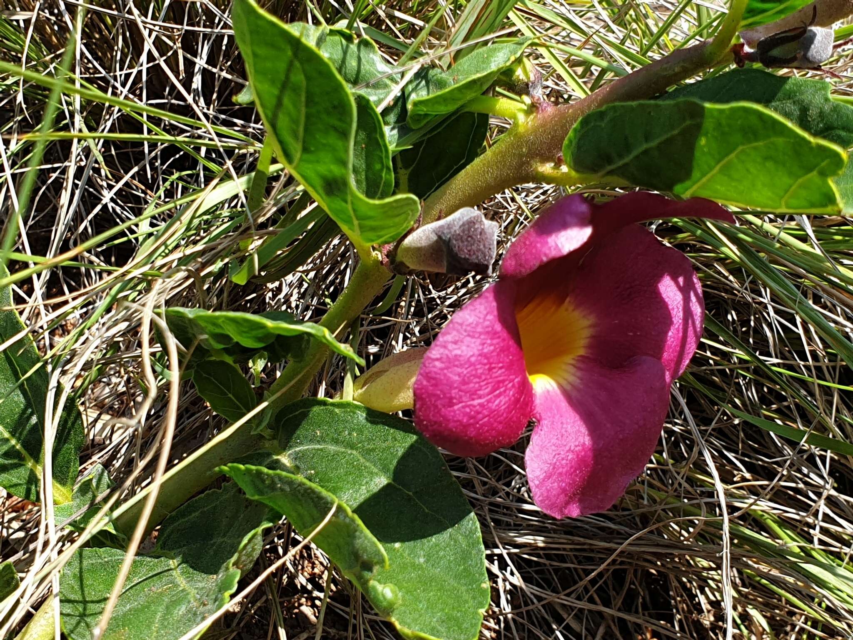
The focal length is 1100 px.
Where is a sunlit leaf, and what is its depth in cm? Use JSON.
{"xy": [709, 153], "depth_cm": 17.4}
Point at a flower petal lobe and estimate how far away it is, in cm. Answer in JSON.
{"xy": [476, 378], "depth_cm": 18.5}
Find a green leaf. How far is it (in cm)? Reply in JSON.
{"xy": [245, 330], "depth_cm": 19.4}
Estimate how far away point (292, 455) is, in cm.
22.0
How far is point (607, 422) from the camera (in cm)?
20.3
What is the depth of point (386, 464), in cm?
21.5
